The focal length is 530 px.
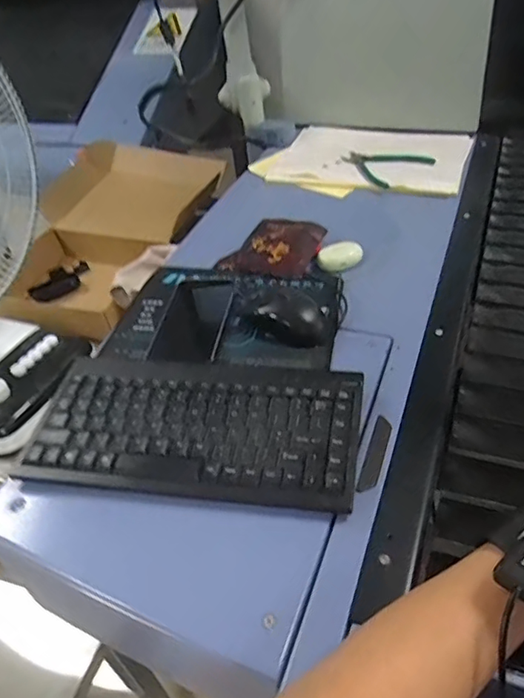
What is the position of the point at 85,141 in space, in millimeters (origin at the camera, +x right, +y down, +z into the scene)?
(-467, -548, 1470)

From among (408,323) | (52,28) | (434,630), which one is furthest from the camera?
(52,28)

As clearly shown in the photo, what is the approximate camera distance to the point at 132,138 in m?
1.436

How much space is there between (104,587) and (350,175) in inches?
27.71

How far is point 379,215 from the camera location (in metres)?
0.779

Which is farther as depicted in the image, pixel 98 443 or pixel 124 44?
pixel 124 44

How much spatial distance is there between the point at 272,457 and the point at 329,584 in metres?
0.108

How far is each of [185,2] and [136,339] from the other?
1.337 metres

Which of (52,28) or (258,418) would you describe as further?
(52,28)

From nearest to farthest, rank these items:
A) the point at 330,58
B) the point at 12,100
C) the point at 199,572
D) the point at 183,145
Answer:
the point at 199,572 < the point at 12,100 < the point at 330,58 < the point at 183,145

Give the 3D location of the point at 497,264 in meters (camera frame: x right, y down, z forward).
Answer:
(0.294, -0.105, 0.659)

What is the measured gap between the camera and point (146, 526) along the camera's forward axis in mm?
423

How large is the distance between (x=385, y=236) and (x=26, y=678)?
72.9 cm

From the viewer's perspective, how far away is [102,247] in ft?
4.168

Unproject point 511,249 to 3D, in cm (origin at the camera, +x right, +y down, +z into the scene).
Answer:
(32.1, -12.8, 68.1)

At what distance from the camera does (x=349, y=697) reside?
251 millimetres

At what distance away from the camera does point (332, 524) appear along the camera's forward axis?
40.4 cm

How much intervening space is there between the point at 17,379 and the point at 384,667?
82.2cm

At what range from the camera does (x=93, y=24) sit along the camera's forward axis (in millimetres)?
1726

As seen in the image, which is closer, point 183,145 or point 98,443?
point 98,443

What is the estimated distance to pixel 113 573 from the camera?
404 mm

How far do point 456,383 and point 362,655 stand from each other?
0.304 meters

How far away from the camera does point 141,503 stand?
0.434 meters
